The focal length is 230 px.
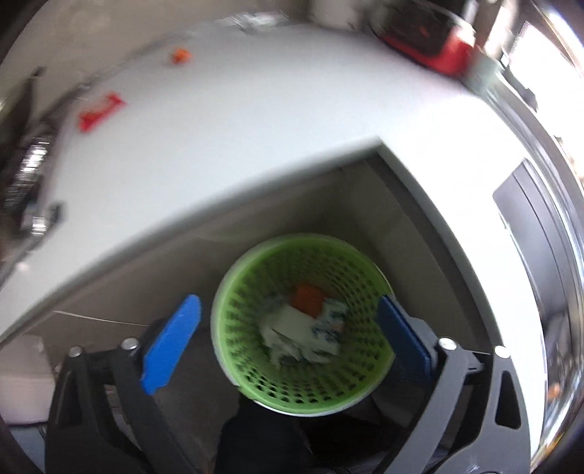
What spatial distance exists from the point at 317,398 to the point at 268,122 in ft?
1.239

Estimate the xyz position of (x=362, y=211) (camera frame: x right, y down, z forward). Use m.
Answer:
(0.111, -0.038, 0.317)

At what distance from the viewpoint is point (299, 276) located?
1.563 ft

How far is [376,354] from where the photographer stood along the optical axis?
302 mm

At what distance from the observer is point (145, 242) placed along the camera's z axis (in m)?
0.168

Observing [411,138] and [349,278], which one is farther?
[349,278]

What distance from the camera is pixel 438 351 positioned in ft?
0.205

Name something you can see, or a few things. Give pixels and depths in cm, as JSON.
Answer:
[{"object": "green basket", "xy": [234, 292], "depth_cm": 31.7}]

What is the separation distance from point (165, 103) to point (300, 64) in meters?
0.218

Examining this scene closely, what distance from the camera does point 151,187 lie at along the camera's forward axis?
0.183 metres

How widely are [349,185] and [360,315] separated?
0.829ft

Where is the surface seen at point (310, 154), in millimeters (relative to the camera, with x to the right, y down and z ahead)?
(21, -79, 203)

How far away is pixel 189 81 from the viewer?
261 mm

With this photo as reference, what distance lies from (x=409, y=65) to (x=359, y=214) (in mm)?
406

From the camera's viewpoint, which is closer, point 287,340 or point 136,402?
point 136,402

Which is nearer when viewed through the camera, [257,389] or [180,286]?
[257,389]

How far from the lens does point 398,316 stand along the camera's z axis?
86 millimetres

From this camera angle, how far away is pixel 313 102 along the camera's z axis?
238 millimetres
